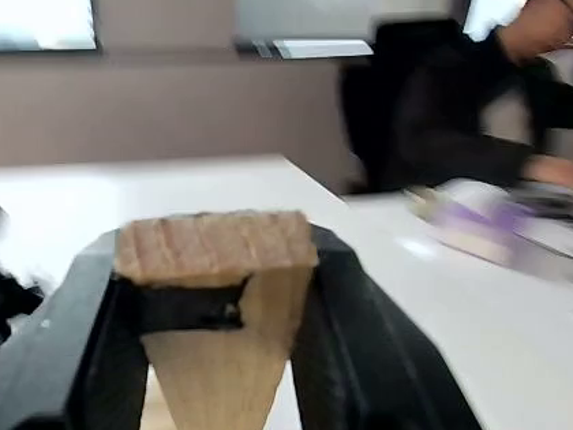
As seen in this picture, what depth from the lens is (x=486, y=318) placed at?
1.843ft

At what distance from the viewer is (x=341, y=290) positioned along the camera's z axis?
0.066 m

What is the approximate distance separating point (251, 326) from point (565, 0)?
1.195 meters

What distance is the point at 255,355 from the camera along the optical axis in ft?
0.279

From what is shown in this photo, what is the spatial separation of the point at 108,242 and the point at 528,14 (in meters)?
1.201

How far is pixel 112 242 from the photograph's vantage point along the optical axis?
0.072m

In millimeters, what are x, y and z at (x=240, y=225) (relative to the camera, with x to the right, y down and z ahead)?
(-8, 2, 72)

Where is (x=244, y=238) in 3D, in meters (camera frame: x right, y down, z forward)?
(-0.007, 0.004, 0.070)

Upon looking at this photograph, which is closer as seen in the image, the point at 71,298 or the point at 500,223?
the point at 71,298

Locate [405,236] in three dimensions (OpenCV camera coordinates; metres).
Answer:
(0.199, 0.037, 0.737)

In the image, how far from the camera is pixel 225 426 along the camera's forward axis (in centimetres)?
10.9

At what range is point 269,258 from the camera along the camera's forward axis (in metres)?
0.068

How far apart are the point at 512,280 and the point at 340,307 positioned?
2.184ft

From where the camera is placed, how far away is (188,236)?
69 millimetres

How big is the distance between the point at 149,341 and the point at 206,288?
19 millimetres

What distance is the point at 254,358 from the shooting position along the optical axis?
8.6 cm

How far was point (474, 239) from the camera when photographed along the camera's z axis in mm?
699

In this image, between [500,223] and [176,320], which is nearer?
[176,320]

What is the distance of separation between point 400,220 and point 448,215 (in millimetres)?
92
